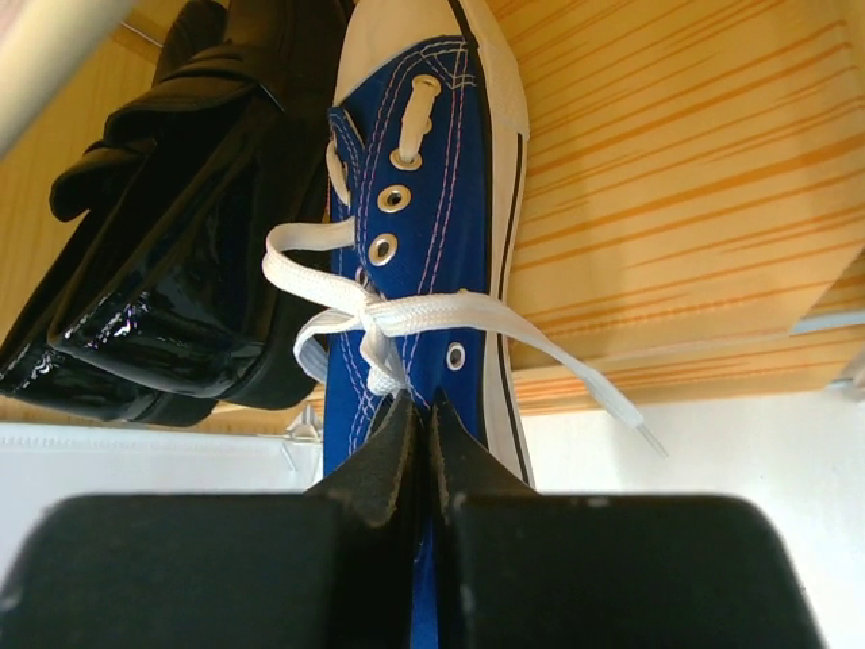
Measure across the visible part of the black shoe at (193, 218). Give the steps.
Physical span ≈ 16.9 cm
Endpoints: (177, 392), (210, 49)
Span in the image = √((210 - 177)² + (392 - 49)²) = 345 px
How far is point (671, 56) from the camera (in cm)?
18.2
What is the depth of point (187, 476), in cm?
38.5
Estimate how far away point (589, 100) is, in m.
0.20
